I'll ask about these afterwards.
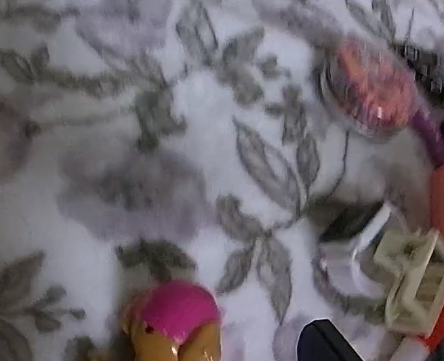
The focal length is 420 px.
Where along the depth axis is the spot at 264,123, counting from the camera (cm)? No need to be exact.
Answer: 25 centimeters
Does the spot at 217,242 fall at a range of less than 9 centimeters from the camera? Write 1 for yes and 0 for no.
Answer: 0
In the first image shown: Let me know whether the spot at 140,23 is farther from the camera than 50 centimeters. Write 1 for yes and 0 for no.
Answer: 0
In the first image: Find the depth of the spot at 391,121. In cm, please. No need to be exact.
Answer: 26 centimeters
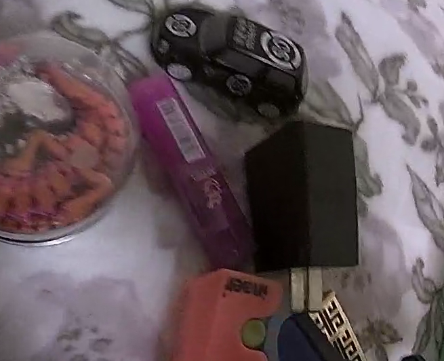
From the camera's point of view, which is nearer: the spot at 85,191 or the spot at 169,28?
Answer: The spot at 85,191
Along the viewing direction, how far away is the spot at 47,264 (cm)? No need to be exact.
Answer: 13 centimeters
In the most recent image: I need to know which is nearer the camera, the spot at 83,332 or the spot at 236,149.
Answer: The spot at 83,332
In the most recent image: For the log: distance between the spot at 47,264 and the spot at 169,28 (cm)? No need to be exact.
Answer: 11 centimeters
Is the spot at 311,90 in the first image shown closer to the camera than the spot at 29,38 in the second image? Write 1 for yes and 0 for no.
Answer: 0
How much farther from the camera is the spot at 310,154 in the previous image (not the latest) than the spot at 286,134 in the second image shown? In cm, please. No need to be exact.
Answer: 10 centimeters
